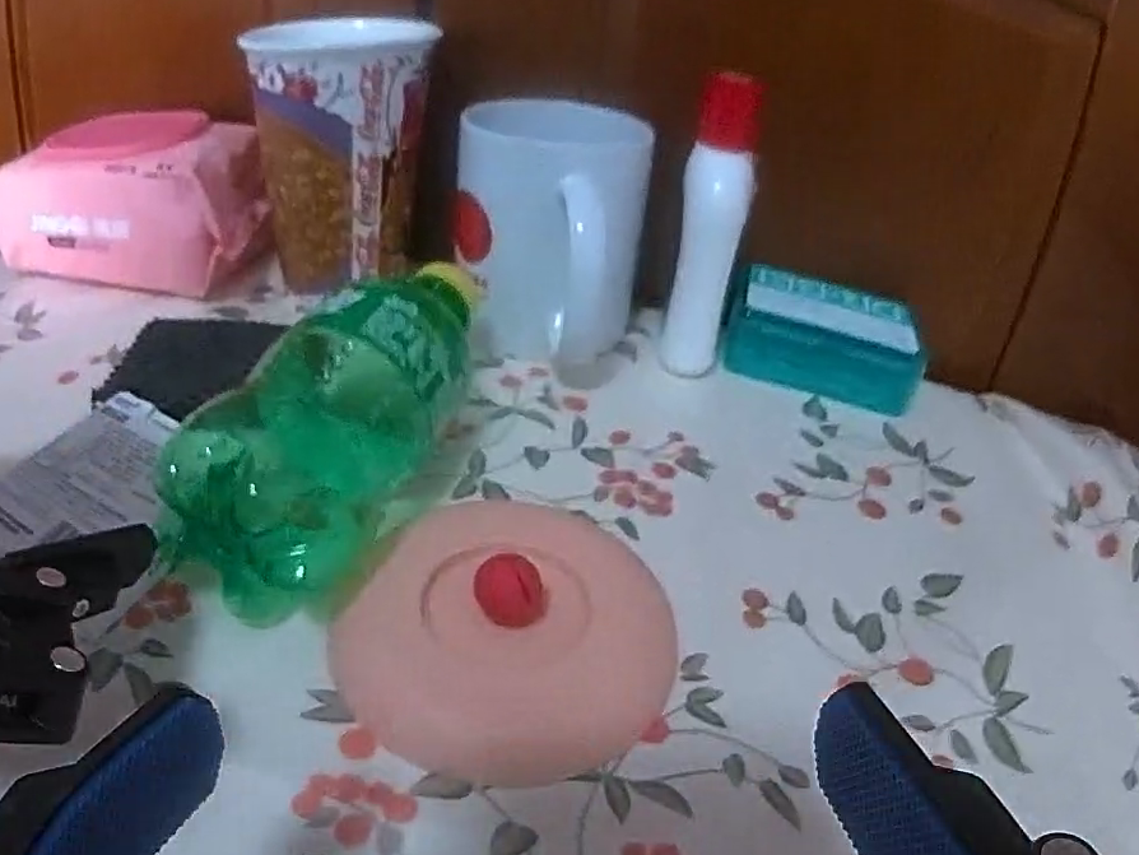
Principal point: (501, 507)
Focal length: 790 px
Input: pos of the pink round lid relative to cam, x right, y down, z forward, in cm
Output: 0.2, 4.1, 20.5
